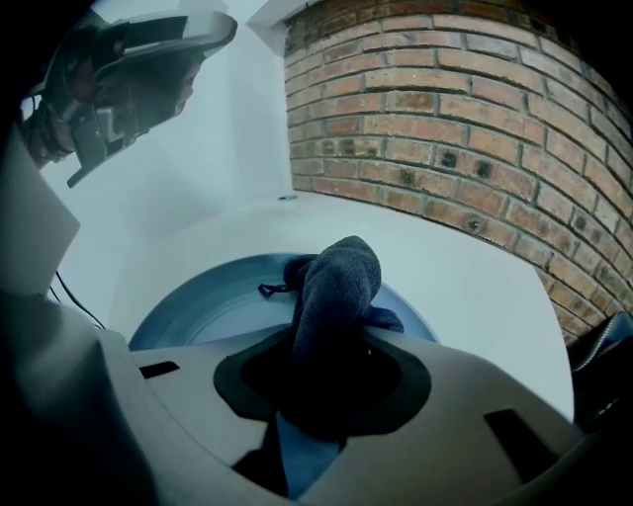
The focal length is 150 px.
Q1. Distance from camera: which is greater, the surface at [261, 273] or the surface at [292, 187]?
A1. surface at [292, 187]

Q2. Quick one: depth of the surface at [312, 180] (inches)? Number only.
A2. 21

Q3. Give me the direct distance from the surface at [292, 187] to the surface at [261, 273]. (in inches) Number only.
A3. 21

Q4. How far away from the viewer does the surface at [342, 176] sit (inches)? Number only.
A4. 17

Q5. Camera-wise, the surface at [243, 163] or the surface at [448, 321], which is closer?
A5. surface at [448, 321]

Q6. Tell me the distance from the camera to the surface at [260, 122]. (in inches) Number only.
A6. 16

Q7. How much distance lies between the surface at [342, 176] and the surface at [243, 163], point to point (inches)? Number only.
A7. 13

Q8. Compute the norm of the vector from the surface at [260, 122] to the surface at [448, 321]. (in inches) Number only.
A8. 27

